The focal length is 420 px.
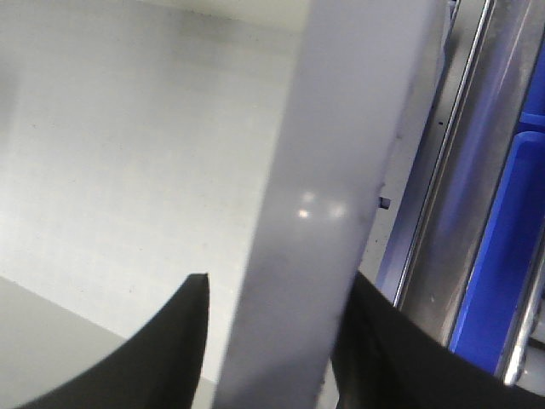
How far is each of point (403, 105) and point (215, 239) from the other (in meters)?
0.25

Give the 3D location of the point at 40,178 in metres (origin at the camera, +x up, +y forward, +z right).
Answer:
(0.009, 0.345, -0.188)

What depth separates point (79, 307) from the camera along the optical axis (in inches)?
13.41

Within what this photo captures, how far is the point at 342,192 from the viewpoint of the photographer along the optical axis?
6.7cm

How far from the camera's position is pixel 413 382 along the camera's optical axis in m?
0.07

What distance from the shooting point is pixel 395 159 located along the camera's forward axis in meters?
0.27

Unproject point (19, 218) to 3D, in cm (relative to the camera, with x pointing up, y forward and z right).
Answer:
(-2.4, 35.7, -21.2)

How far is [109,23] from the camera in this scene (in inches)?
12.90

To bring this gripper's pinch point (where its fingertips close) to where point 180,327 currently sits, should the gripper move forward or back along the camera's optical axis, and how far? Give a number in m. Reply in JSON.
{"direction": "back", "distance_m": 0.033}

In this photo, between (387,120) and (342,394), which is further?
(342,394)

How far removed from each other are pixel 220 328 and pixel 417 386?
24.0 centimetres

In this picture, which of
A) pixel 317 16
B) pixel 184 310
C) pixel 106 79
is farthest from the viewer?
pixel 106 79

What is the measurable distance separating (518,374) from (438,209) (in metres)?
0.11

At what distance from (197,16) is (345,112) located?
27.0 cm

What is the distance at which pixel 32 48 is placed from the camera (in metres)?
0.35

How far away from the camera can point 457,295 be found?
0.26 m

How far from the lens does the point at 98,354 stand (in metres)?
0.29

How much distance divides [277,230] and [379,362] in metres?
0.03

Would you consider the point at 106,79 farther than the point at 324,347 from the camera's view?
Yes

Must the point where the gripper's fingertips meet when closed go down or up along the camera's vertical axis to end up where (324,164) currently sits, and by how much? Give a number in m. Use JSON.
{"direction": "up", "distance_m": 0.034}

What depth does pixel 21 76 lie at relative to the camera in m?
0.35

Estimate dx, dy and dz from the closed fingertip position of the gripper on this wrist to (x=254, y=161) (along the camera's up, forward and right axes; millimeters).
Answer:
(50, 167, -13)

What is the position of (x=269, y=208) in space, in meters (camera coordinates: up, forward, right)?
(-0.003, 0.069, -0.001)

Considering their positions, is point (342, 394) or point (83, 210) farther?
point (83, 210)

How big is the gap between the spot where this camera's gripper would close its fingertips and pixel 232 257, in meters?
0.18

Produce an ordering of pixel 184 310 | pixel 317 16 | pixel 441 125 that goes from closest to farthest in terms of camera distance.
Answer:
1. pixel 317 16
2. pixel 184 310
3. pixel 441 125

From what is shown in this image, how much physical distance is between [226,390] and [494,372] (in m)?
0.26
